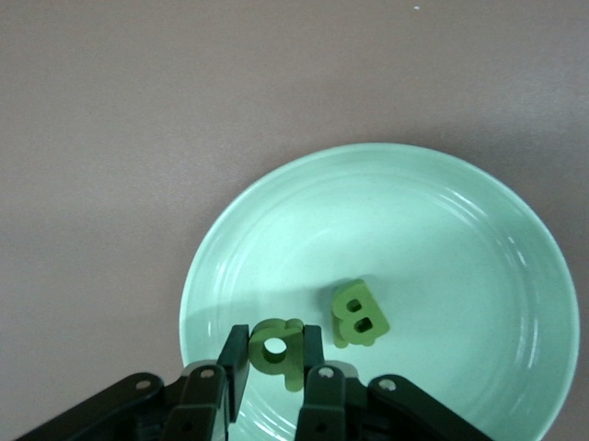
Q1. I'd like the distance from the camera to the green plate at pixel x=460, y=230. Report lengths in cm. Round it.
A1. about 19 centimeters

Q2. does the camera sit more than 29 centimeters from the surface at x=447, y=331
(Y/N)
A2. N

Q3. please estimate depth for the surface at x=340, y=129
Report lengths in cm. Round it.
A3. about 19 centimeters

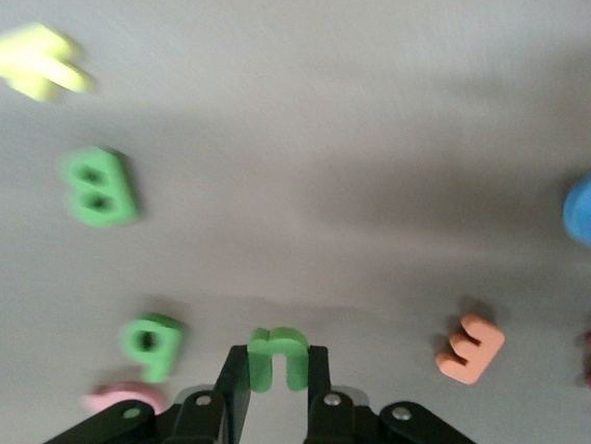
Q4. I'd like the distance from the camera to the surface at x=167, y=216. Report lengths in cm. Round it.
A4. about 18 centimeters

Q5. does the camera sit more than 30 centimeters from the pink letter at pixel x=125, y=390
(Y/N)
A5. N

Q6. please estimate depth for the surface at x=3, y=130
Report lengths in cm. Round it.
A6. about 18 centimeters

